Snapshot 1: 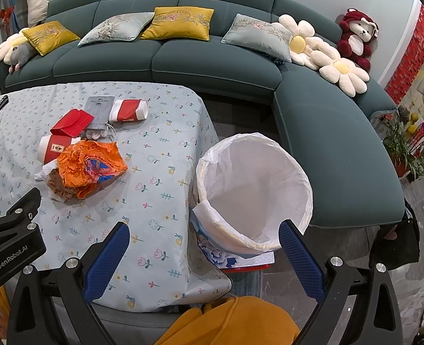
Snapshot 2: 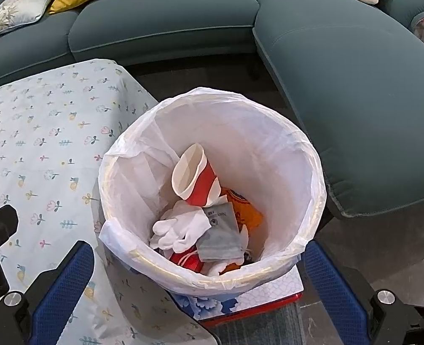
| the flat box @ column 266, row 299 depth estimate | 44.1 cm |
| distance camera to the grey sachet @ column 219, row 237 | 40.1 cm |
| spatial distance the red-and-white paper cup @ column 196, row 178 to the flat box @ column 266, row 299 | 26.6 cm |
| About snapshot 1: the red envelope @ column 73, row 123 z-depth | 29.8 cm |
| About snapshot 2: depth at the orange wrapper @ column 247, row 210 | 44.5 cm |
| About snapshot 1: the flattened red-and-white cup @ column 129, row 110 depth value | 38.9 cm |
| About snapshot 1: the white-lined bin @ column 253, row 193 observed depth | 52.1 cm |
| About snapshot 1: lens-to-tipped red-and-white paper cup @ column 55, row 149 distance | 25.0 cm |
